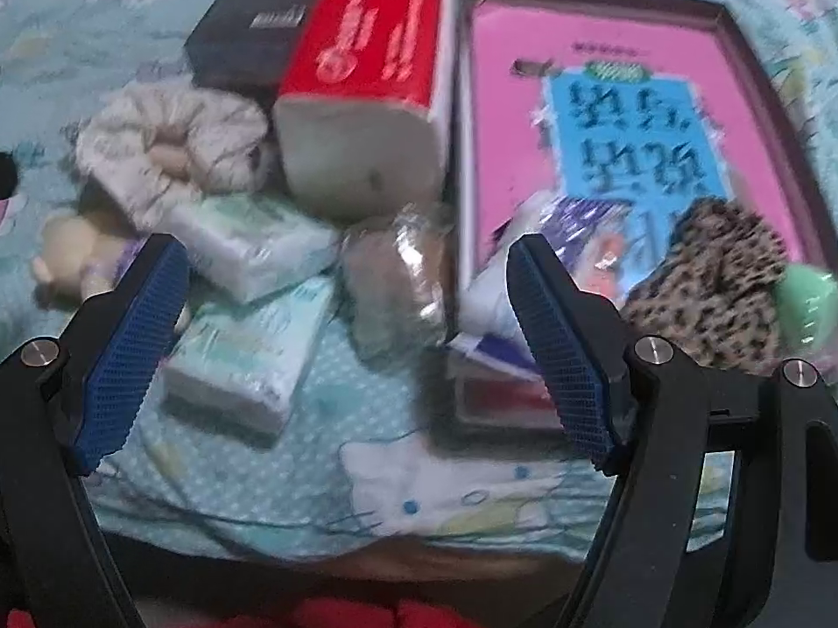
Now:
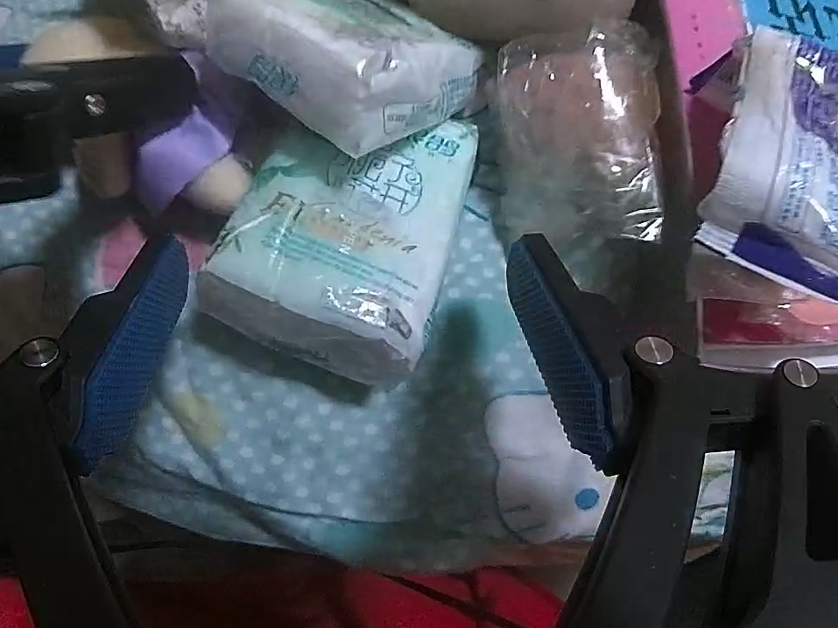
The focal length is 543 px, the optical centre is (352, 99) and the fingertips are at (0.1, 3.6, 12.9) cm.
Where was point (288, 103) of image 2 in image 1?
[207, 273]
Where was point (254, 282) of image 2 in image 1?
[194, 372]
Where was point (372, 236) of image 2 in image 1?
[258, 346]
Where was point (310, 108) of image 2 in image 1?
[218, 276]
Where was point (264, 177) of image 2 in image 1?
[198, 315]
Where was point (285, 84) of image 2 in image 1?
[205, 263]
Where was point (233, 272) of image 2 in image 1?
[182, 367]
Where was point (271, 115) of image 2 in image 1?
[202, 278]
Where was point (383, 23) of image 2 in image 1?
[262, 224]
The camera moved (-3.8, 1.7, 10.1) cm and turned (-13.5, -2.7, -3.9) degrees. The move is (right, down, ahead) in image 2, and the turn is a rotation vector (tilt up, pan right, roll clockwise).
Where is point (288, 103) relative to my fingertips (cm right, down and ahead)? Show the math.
In image 1: (207, 273)
Lens distortion: too large to triangulate
Estimated depth ≈ 12.7 cm
Right of the camera = (x - centre x) * depth / focal length = (288 - 352) * 12.7 / 543 = -1.5 cm
Down from the camera = (y - centre y) * depth / focal length = (103 - 99) * 12.7 / 543 = 0.1 cm
From the fingertips = (right, down, depth) - fingertips = (-1.5, 0.1, 12.7) - (0.1, 3.6, 12.9) = (-1.6, -3.5, -0.2) cm
Is that point where the fingertips would close? no
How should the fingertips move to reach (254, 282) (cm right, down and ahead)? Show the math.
In image 1: (194, 372)
Lens distortion: too large to triangulate
Estimated depth ≈ 11.2 cm
Right of the camera ≈ -2.1 cm
Down from the camera ≈ 4.0 cm
From the fingertips = (right, down, depth) - fingertips = (-2.1, 4.0, 11.2) - (0.1, 3.6, 12.9) = (-2.2, 0.4, -1.7) cm
Is that point where the fingertips would close? maybe
